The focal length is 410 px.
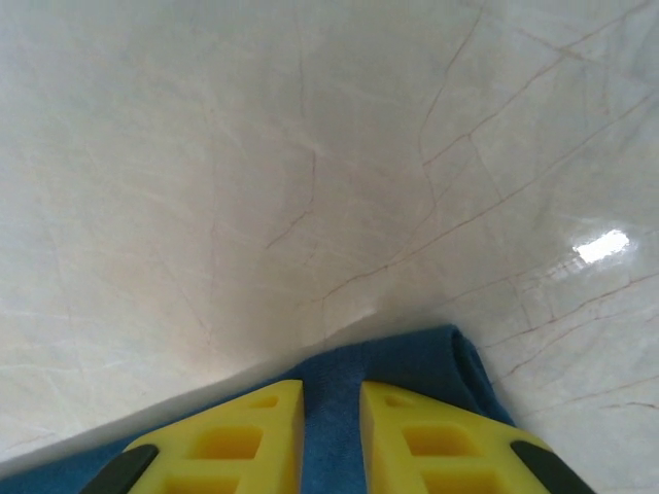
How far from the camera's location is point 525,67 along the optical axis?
62 millimetres

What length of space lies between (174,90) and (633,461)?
0.125m

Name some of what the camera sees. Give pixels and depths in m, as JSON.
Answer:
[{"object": "t-shirt", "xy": [412, 360], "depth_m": 0.086}]

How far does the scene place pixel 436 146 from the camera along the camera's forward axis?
0.070 meters

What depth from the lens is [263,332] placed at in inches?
3.67

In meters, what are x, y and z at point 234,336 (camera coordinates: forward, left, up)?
(0.095, 0.021, -0.021)

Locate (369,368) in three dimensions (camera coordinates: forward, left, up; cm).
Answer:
(8.9, -1.0, -2.7)

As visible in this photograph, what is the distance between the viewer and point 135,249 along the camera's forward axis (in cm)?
8.9

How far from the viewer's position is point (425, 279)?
0.264ft

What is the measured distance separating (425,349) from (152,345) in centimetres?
6.6

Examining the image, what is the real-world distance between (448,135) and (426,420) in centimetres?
4.9

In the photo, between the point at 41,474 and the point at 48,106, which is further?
the point at 41,474

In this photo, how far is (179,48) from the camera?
0.070 m

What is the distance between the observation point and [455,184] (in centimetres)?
7.2

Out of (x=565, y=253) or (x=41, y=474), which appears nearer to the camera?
(x=565, y=253)

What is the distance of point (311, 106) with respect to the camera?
0.230 ft

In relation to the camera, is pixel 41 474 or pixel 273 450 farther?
pixel 41 474

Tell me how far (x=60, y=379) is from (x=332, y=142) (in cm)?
10.2
